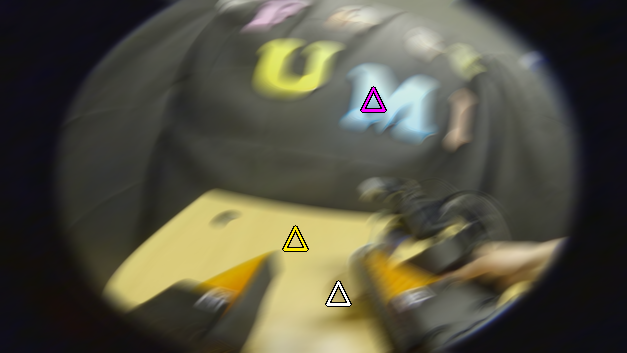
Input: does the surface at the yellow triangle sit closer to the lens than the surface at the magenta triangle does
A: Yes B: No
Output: A
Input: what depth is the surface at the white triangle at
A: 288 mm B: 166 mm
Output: A
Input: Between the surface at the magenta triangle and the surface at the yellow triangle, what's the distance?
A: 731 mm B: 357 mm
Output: A
